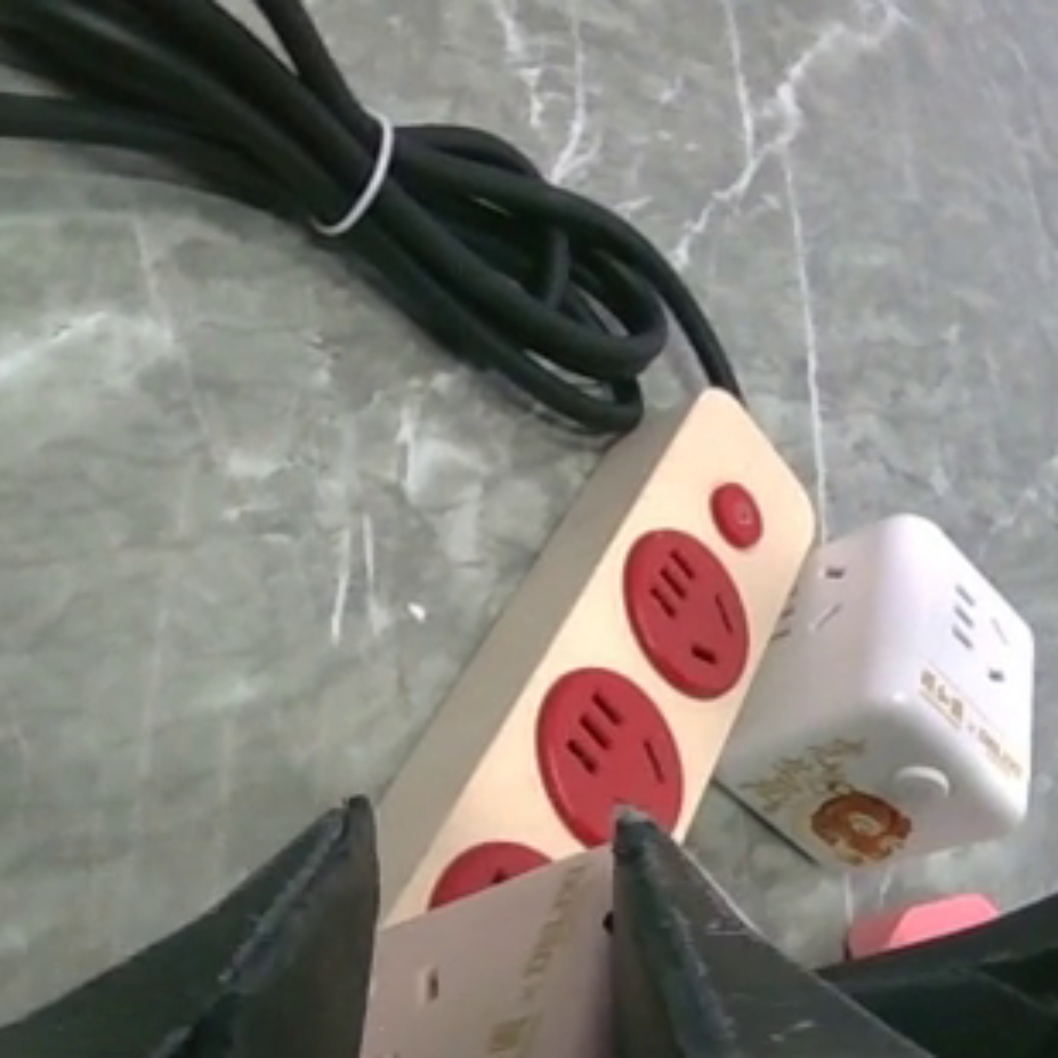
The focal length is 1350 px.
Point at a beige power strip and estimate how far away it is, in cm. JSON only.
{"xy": [597, 700], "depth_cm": 25.2}
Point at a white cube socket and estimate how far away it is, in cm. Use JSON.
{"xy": [878, 744], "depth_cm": 28.5}
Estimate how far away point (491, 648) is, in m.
0.27
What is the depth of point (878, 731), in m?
0.28
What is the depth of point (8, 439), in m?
0.22
